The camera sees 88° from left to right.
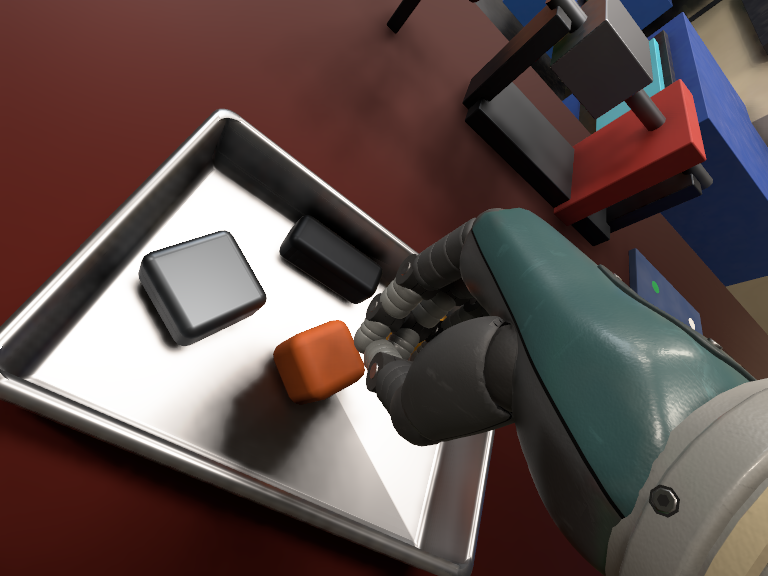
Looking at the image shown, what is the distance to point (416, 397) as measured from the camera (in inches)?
4.53

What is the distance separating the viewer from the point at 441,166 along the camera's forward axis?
420mm

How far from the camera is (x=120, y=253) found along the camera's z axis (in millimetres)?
207

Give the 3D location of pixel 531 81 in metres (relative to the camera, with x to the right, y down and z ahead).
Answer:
(0.230, -0.322, 0.623)

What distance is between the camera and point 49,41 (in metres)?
0.238

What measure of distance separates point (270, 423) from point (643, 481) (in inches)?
8.25

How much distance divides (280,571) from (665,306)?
2.096 ft

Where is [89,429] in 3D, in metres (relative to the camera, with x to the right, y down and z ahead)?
(-0.114, 0.055, 0.155)

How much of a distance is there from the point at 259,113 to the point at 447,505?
1.030 feet

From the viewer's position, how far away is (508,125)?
18.91 inches

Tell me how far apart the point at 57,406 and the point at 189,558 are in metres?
0.105

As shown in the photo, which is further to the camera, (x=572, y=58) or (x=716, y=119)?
(x=716, y=119)

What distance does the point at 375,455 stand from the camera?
26.7cm

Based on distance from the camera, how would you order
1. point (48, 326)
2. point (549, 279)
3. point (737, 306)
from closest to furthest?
point (549, 279)
point (48, 326)
point (737, 306)

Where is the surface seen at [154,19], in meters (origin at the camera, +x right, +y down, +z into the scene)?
(-0.162, -0.190, 0.283)

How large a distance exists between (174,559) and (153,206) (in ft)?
0.578

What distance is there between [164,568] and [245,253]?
17.2 cm

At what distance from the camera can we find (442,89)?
46.9 centimetres

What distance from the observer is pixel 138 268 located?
0.221 metres

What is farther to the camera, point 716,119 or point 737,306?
point 716,119

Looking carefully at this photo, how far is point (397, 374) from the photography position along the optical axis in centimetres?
14.8

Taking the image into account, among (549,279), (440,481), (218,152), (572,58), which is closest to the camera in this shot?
(549,279)
